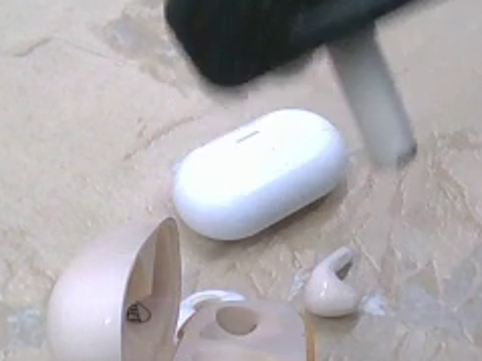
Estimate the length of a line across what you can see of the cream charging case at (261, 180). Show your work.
Physical span ≈ 3.7 cm
Edges: (236, 129), (281, 219)
Apparent span = sqrt((281 - 236)^2 + (219 - 129)^2) = 101 px
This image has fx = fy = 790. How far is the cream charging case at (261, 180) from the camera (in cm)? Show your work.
Depth = focal length * physical span / apparent span = 790 * 3.7 / 101 = 28.9 cm
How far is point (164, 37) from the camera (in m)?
0.348
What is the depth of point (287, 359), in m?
0.119
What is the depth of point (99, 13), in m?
0.356
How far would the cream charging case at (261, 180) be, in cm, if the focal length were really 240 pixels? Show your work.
Depth = focal length * physical span / apparent span = 240 * 3.7 / 101 = 8.8 cm
